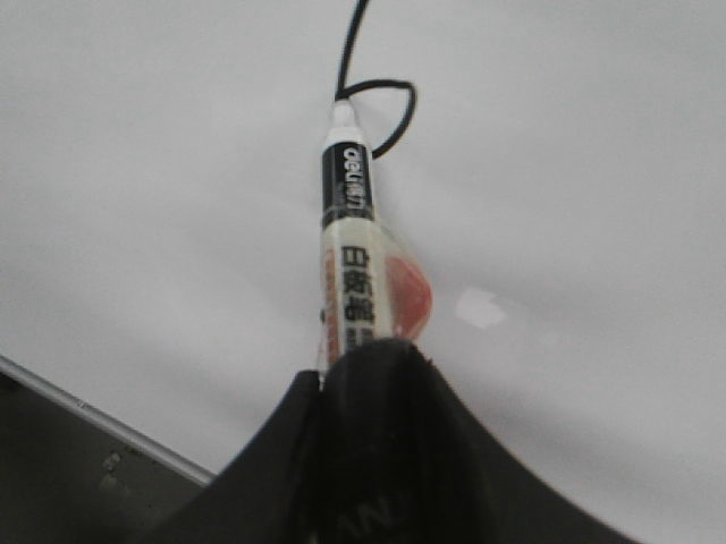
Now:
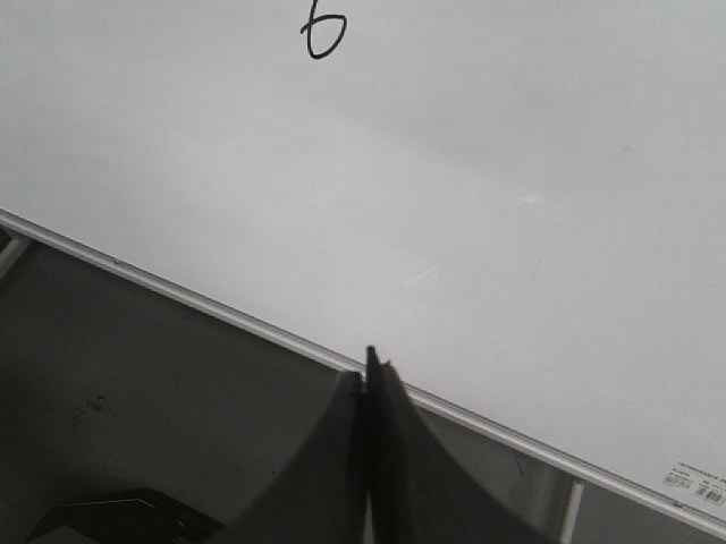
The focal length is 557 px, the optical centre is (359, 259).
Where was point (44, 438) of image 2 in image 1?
[79, 486]
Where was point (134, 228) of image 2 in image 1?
[95, 370]
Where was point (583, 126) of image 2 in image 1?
out of view
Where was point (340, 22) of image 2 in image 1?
[407, 93]
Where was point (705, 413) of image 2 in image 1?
out of view
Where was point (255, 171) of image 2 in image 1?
[259, 326]
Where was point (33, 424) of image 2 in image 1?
[67, 470]
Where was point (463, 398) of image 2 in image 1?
out of view
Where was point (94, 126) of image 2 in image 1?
[18, 233]
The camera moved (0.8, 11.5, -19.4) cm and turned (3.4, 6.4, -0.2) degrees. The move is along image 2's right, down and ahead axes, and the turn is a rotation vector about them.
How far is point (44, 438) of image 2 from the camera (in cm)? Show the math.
Match in image 1: (79, 486)
Lens distortion: small
Corrected for the turn = (79, 486) rotated by (-3.4, -6.4, 0.2) degrees = (-14, 541)
Shift in y = 541 - 438 = 103 px
Pixels from centre = 541 - 259 = 282 px
Depth = (focal length · move down - pixels from centre · move ahead) / shift = (557 · 11.5 - 282 · (-19.4)) / 103 = (6405.5 - (-5470.8)) / 103 = 11876.3 / 103 = 115.3 cm
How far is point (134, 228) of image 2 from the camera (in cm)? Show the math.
Match in image 1: (95, 370)
Lens distortion: small
Corrected for the turn = (95, 370) rotated by (-3.4, -6.4, 0.2) degrees = (9, 412)
Shift in y = 412 - 228 = 184 px
Pixels from centre = 412 - 259 = 153 px
Depth = (focal length · move down - pixels from centre · move ahead) / shift = (557 · 11.5 - 153 · (-19.4)) / 184 = (6405.5 - (-2968.2)) / 184 = 9373.7 / 184 = 50.9 cm
